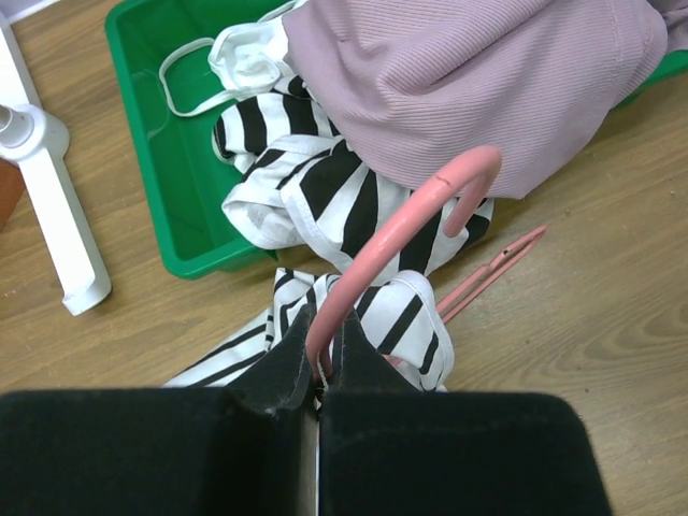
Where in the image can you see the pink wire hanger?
[401, 228]

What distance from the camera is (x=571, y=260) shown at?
0.295 m

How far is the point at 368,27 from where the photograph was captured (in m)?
0.189

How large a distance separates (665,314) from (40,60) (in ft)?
1.974

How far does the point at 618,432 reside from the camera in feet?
0.875

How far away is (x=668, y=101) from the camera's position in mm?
308

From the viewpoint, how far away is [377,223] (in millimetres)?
229

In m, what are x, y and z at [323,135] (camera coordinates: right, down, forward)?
(-0.016, -0.084, 0.284)

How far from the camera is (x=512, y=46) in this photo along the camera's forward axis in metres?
0.185

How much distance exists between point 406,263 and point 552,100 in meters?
0.105

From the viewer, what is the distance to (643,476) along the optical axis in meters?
0.259

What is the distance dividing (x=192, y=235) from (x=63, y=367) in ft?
0.539

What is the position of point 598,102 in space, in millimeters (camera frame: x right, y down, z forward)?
(128, -80, 212)

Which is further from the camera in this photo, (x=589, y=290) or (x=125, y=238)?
(x=125, y=238)

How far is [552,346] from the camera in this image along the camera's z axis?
285mm

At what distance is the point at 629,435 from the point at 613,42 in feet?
0.761

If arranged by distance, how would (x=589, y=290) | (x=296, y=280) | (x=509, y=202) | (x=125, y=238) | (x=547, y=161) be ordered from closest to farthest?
(x=547, y=161)
(x=296, y=280)
(x=589, y=290)
(x=509, y=202)
(x=125, y=238)

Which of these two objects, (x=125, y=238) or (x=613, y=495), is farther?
(x=125, y=238)
